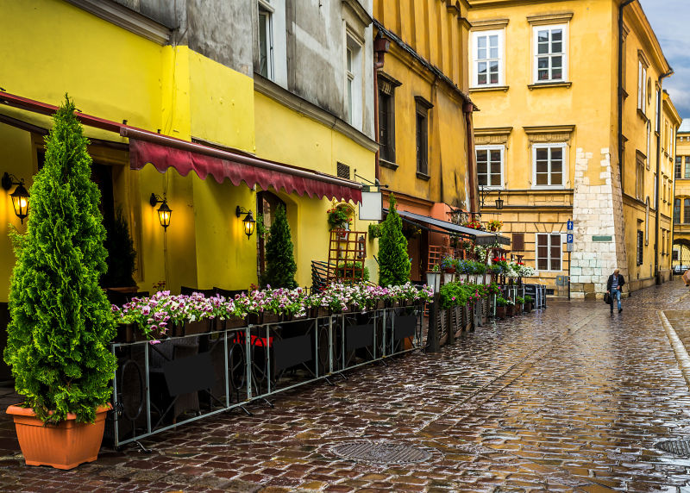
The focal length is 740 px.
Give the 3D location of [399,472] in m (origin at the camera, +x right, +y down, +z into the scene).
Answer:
(0.42, 1.75, 5.68)

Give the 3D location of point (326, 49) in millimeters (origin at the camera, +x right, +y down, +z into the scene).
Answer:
(-397, -4223, 15758)

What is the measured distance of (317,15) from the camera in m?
15.3

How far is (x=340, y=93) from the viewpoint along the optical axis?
1659 centimetres

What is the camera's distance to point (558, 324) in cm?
1906

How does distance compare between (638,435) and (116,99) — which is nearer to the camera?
(638,435)

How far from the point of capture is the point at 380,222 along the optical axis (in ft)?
61.0

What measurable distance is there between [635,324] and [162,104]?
45.9ft

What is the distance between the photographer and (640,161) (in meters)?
39.9

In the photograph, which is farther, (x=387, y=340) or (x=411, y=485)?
(x=387, y=340)

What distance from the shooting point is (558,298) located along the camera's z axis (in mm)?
32188

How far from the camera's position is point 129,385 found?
6.41 meters

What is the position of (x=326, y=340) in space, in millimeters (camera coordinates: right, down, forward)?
(-243, 1224, 9617)

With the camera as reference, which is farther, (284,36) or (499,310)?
(499,310)

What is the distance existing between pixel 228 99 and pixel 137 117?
1658 millimetres

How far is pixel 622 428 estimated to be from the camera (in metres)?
7.11

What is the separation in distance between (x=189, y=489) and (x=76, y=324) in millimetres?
1571

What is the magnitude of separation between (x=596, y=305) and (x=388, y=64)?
44.7ft

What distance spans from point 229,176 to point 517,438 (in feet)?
14.7

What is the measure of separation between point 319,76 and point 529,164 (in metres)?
20.1

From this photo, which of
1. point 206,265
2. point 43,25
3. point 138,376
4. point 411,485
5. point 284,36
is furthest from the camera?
point 284,36

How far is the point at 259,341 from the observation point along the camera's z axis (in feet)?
27.1

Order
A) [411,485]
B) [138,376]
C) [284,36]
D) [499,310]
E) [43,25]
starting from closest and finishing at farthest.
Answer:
1. [411,485]
2. [138,376]
3. [43,25]
4. [284,36]
5. [499,310]
